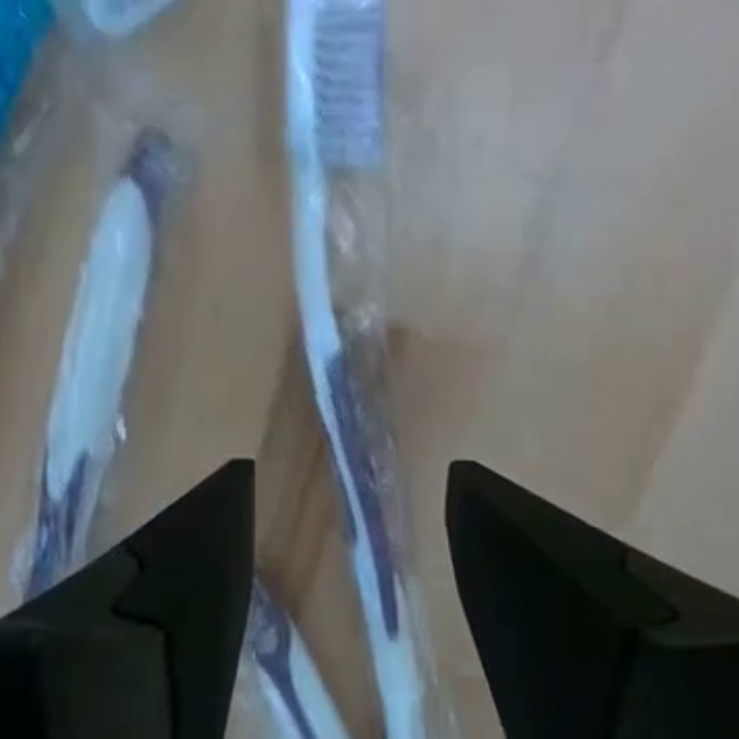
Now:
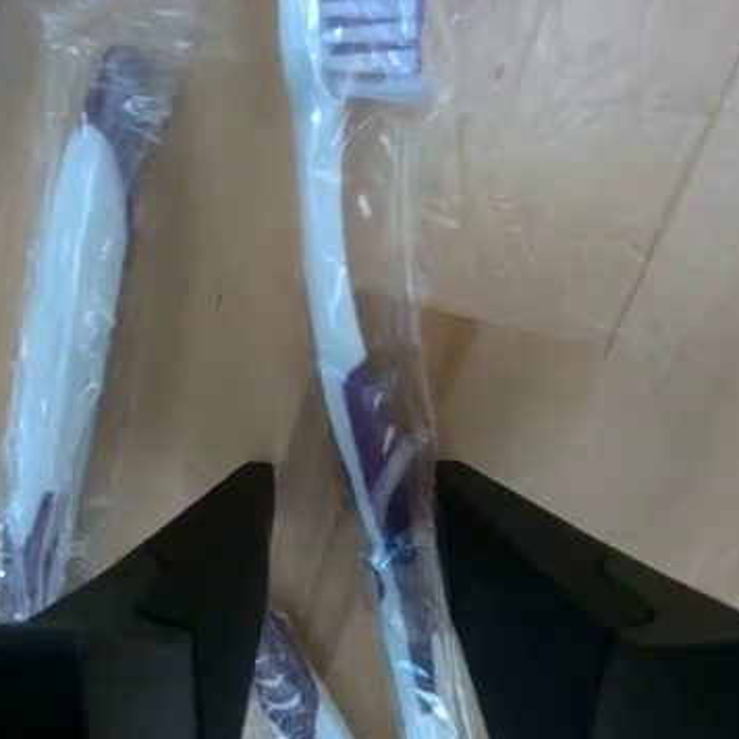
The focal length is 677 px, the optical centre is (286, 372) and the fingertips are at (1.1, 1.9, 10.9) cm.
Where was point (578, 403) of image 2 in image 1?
[482, 394]
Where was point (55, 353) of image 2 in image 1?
[96, 343]
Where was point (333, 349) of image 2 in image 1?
[317, 344]
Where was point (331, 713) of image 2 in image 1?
[302, 645]
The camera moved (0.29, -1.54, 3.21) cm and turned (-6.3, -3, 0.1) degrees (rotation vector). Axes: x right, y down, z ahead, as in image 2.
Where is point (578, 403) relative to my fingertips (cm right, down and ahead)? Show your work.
Match in image 1: (482, 394)
Lens distortion: small
Corrected for the turn = (482, 394) rotated by (6.3, 3, -0.1) degrees = (522, 319)
Parallax in y = 319 - 403 = -84 px
Pixels from centre = 319 - 372 = -53 px
Depth = (focal length * move down - pixels from centre * move ahead) / parallax = (677 * (-1.54) - (-53) * 3.21) / (-84) = (-1042.58 - (-170.13)) / (-84) = -872.45 / (-84) = 10.4 cm
Right of the camera = (x - centre x) * depth / focal length = (578 - 286) * 10.4 / 677 = 4.5 cm
Down from the camera = (y - centre y) * depth / focal length = (403 - 372) * 10.4 / 677 = 0.5 cm
From the fingertips = (right, down, depth) - fingertips = (4.5, 0.5, 10.4) - (1.1, 1.9, 10.9) = (3.4, -1.4, -0.5) cm
If I closed now, would that point be between the fingertips? maybe
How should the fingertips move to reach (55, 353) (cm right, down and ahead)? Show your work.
Match in image 1: (96, 343)
Lens distortion: small
Corrected for the turn = (96, 343) rotated by (6.3, 3, -0.1) degrees = (132, 269)
Parallax in y = 269 - 353 = -84 px
Pixels from centre = 269 - 372 = -103 px
Depth = (focal length * move down - pixels from centre * move ahead) / parallax = (677 * (-1.54) - (-103) * 3.21) / (-84) = (-1042.58 - (-330.63)) / (-84) = -711.95 / (-84) = 8.5 cm
Right of the camera = (x - centre x) * depth / focal length = (55 - 286) * 8.5 / 677 = -2.9 cm
Down from the camera = (y - centre y) * depth / focal length = (353 - 372) * 8.5 / 677 = -0.2 cm
From the fingertips = (right, down, depth) - fingertips = (-2.9, -0.2, 8.5) - (1.1, 1.9, 10.9) = (-4.0, -2.1, -2.4) cm
If I closed now, would that point be between the fingertips? no
